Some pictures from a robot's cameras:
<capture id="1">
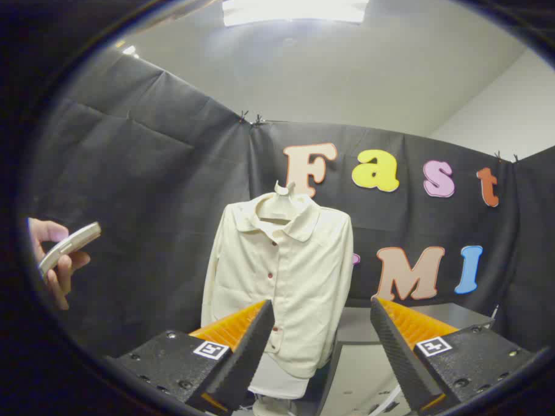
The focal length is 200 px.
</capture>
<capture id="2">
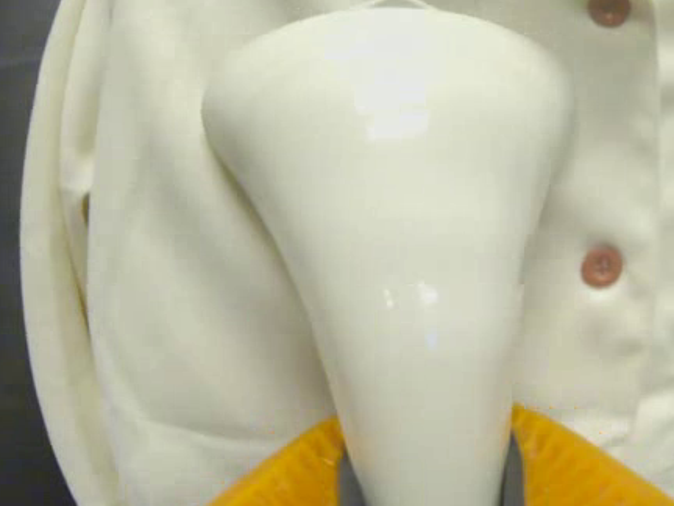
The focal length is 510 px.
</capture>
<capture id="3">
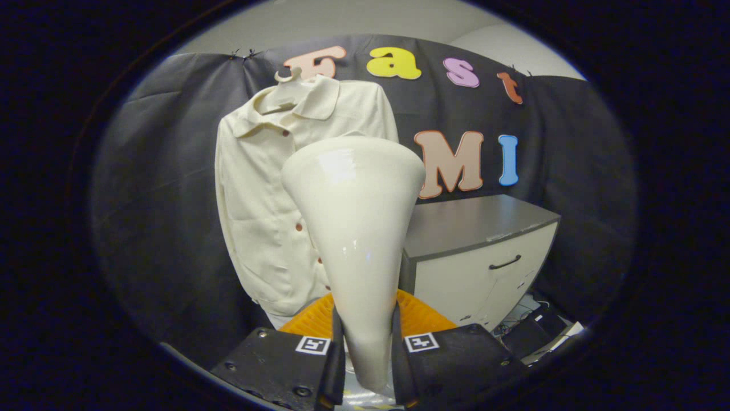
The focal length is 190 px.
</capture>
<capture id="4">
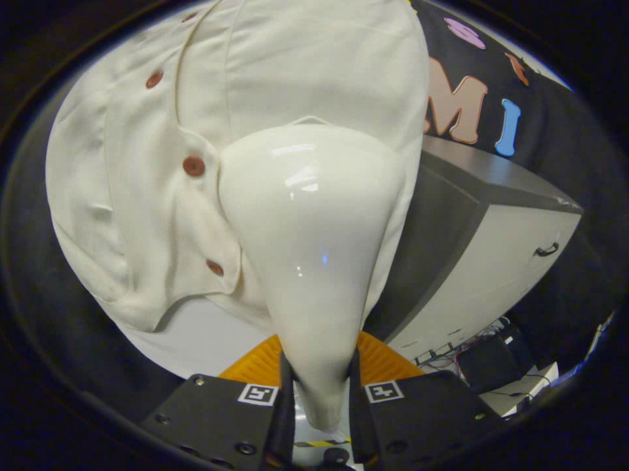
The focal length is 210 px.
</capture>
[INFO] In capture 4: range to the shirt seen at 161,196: 11.3 cm
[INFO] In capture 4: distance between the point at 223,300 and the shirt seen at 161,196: 10.8 cm
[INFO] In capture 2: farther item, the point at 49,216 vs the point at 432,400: the point at 49,216
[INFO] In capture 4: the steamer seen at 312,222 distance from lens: 9.8 cm
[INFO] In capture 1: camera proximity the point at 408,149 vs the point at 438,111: the point at 408,149
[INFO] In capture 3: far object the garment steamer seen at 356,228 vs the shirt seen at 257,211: the shirt
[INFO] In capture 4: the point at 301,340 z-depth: 9.5 cm
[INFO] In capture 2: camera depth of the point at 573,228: 15.5 cm
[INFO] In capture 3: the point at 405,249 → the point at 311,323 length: 28.7 cm
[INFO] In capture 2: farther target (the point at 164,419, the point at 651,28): the point at 164,419
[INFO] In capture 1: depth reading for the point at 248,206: 60.3 cm
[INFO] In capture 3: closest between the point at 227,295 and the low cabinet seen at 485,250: the low cabinet seen at 485,250
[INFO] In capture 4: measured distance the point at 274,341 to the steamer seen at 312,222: 9.0 cm
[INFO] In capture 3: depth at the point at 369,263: 9.7 cm
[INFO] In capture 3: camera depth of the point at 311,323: 8.5 cm
